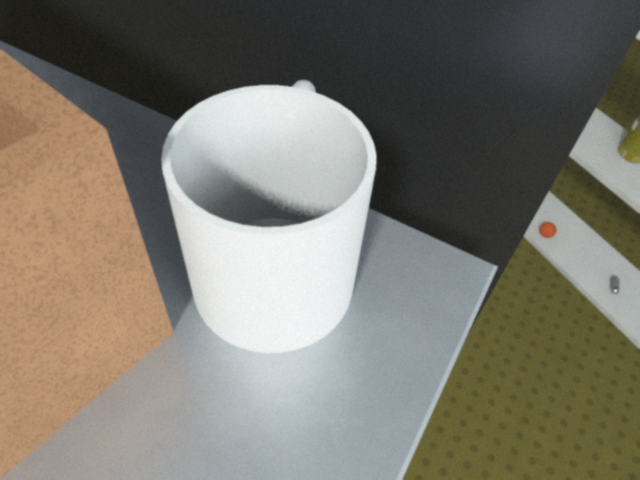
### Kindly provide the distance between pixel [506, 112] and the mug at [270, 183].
~0.151 metres

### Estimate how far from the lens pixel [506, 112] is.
~0.320 metres

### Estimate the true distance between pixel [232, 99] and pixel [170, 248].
~0.092 metres

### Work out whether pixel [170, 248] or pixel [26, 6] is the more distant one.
Pixel [26, 6]

